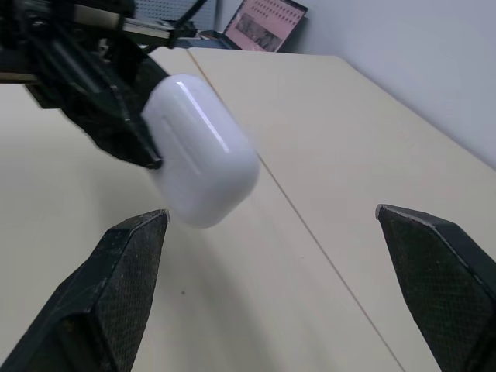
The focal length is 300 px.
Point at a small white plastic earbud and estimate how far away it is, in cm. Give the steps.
Pixel: (207, 174)
Edges: (152, 92), (231, 209)
Span in the image = sqrt((231 - 152)^2 + (209 - 92)^2) = 141 px
Physical span ≈ 4.9 cm
Distance from the camera = focal length * physical span / span in the image = 300 * 4.9 / 141 = 10.4 cm
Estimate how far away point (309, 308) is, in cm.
23.7
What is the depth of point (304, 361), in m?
0.207
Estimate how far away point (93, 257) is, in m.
0.066
